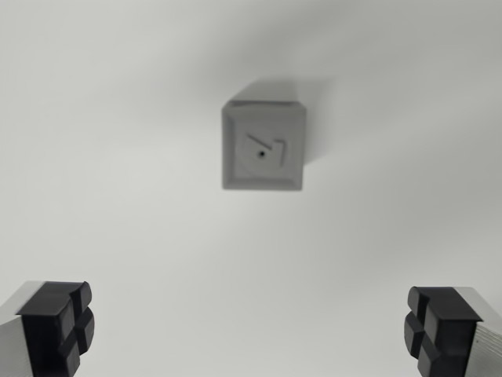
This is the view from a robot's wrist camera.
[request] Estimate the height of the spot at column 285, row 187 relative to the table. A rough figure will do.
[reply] 5 cm
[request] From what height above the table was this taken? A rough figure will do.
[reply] 31 cm
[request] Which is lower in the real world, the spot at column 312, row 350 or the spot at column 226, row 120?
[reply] the spot at column 312, row 350
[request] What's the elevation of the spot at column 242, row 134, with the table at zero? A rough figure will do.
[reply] 5 cm
